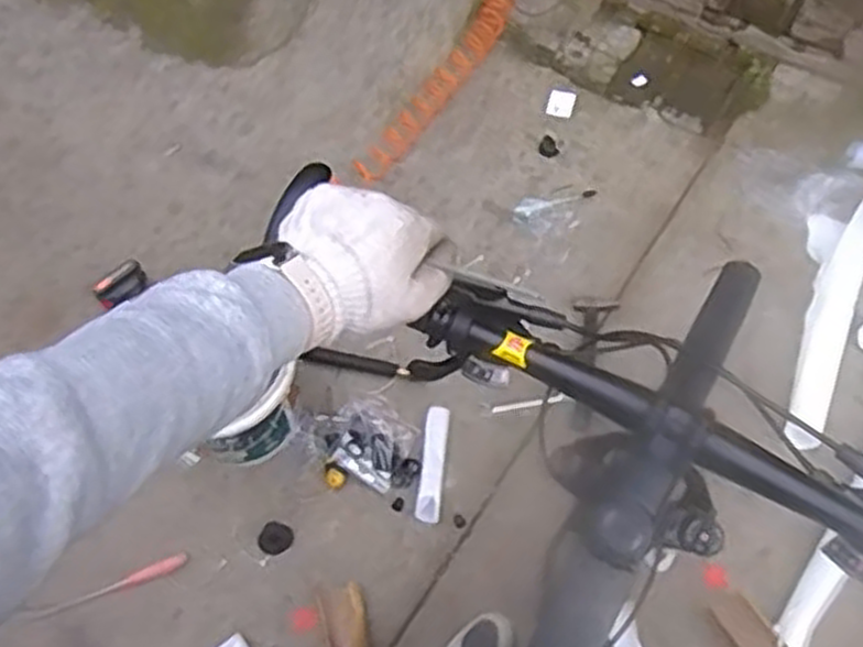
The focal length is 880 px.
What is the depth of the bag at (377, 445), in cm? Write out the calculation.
Opposite edges: (381, 397), (381, 494)
Actual span ≈ 18.2 cm
Span in the image = 494 - 397 = 97 px
Distance from the camera = focal length × actual span / span in the image = 880 × 18.2 / 97 = 165.1 cm
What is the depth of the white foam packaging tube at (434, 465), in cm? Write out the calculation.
Opposite edges: (438, 406), (425, 523)
Actual span ≈ 21.7 cm
Span in the image = √((438 - 425)² + (523 - 406)²) = 118 px
Distance from the camera = focal length × actual span / span in the image = 880 × 21.7 / 118 = 161.8 cm
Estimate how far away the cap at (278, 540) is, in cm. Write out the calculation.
Opposite edges: (257, 538), (294, 538)
Actual span ≈ 6.7 cm
Span in the image = 294 - 257 = 37 px
Distance from the camera = focal length × actual span / span in the image = 880 × 6.7 / 37 = 159.4 cm
